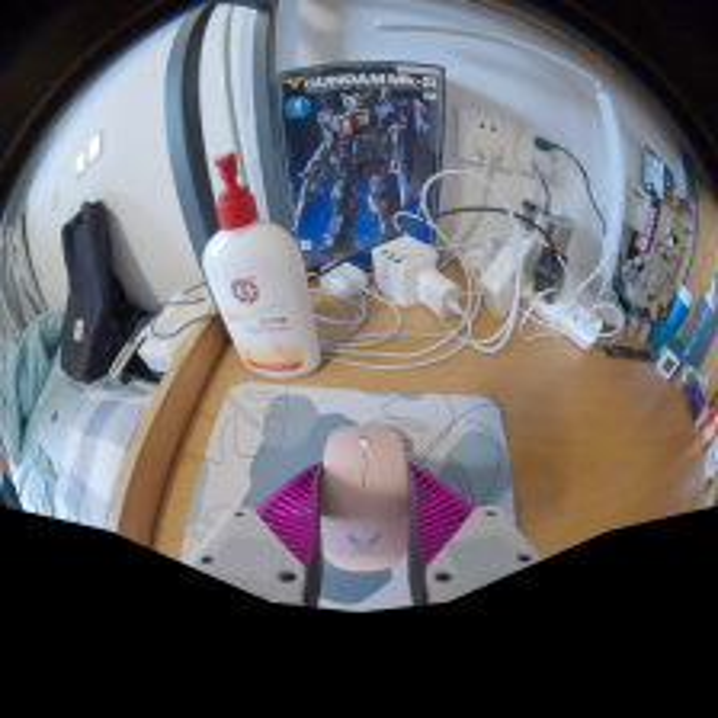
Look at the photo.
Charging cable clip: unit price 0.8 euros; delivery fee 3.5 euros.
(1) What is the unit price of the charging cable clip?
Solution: 0.8 euros
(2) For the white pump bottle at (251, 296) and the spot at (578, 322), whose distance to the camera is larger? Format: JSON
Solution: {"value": "spot at (578, 322)"}
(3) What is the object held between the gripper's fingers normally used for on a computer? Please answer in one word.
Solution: Pointing
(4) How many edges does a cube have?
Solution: A cube has twelve edges.
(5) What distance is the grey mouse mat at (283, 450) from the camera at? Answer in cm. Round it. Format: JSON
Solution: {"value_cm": 22}
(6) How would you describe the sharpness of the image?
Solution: Slightly soft and low-resolution
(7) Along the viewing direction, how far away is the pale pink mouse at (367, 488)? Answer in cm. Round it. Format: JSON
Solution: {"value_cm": 14}
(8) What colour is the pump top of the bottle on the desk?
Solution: Red
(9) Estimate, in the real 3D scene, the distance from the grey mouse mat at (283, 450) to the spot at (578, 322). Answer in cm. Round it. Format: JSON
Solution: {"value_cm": 36}
